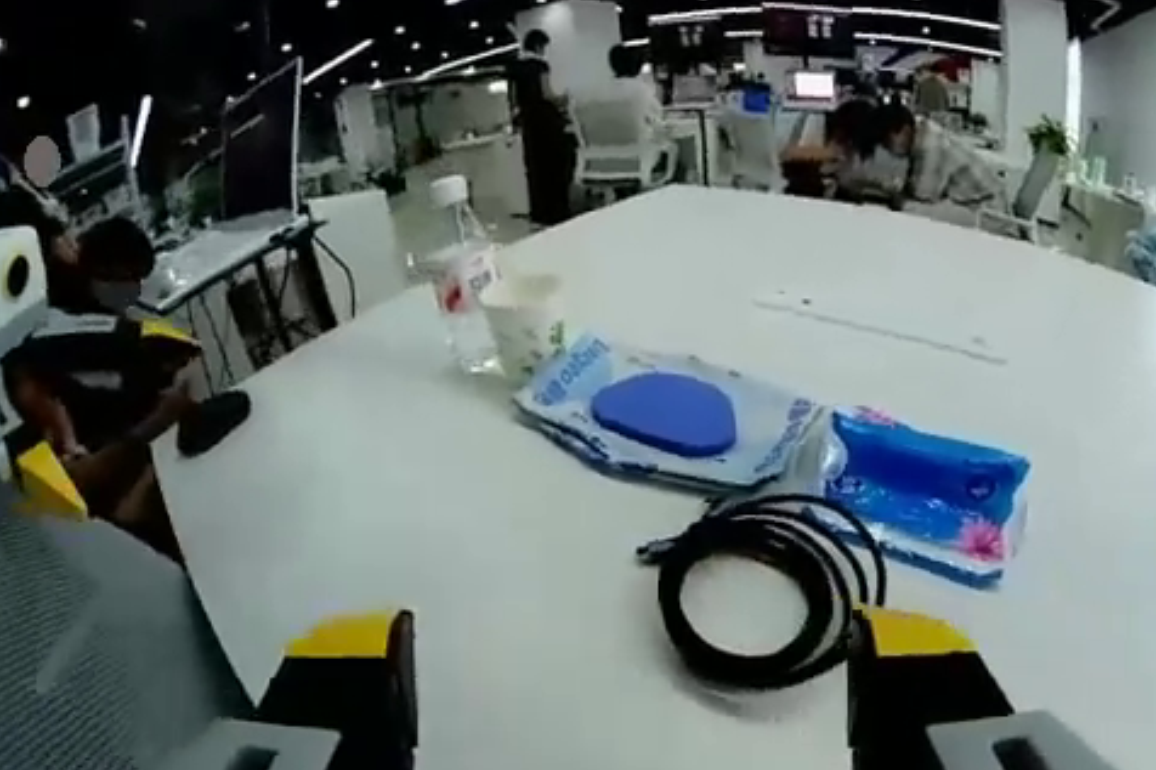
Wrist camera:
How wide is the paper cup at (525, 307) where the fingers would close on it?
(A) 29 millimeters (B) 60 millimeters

(B)

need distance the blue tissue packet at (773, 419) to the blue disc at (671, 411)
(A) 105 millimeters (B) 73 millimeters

(B)

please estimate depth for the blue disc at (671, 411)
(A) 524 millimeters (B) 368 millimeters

(B)

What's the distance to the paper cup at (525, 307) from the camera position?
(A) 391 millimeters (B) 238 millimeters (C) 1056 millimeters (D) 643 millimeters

(A)

